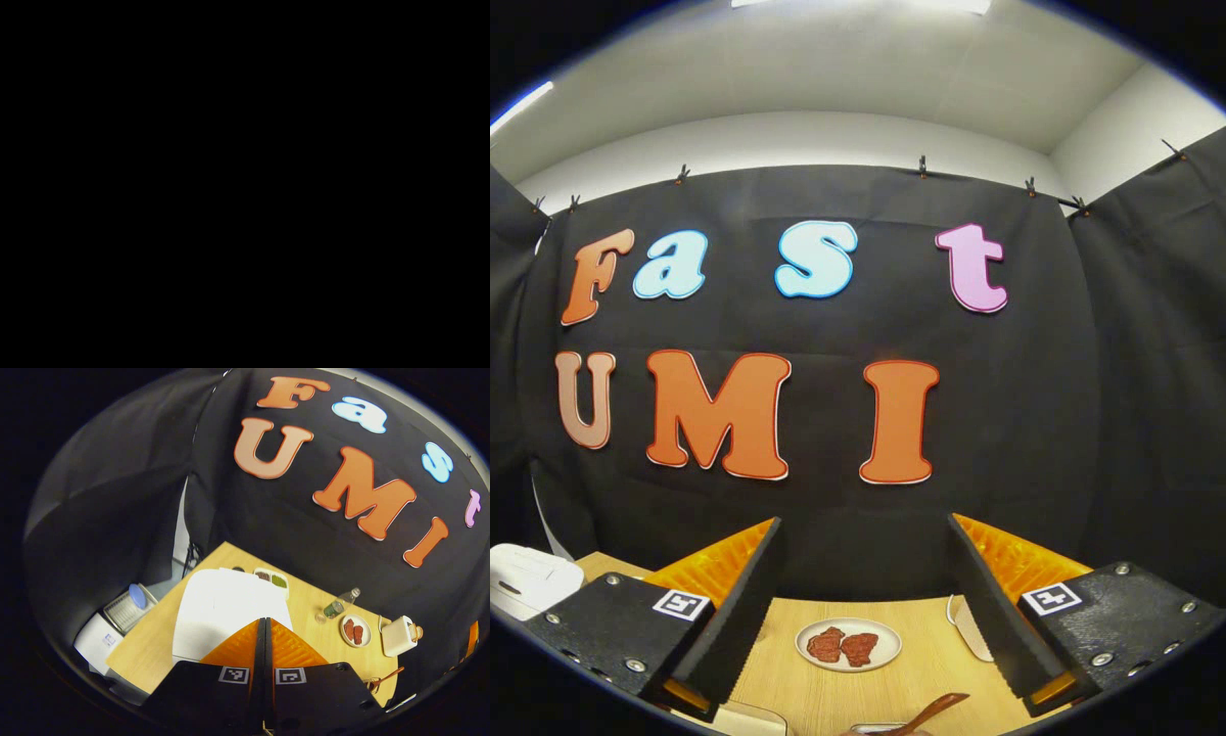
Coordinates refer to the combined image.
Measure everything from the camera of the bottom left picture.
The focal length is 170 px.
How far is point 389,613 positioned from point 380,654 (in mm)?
266

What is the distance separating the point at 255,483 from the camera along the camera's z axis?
0.675 metres

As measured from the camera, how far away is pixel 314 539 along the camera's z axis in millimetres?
656

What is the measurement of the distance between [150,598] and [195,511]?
80.4 cm

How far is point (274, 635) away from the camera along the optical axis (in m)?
0.107

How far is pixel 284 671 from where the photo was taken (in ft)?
0.196

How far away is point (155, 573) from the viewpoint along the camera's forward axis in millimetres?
1129

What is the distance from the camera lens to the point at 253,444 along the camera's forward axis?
58.2 centimetres

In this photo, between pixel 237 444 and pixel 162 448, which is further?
pixel 237 444

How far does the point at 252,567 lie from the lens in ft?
2.460

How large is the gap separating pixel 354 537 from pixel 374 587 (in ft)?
1.022

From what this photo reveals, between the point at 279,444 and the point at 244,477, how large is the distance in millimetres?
237

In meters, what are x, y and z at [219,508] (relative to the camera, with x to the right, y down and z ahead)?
(-0.149, -0.273, 0.880)

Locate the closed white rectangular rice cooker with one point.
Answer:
(224,608)

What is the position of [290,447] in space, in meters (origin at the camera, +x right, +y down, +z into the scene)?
(0.166, -0.478, 0.514)

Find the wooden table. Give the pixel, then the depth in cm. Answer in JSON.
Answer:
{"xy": [153, 639], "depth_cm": 35.4}

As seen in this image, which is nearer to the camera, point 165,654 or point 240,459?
point 165,654

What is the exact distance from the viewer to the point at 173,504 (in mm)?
863

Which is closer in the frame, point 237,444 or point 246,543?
point 237,444
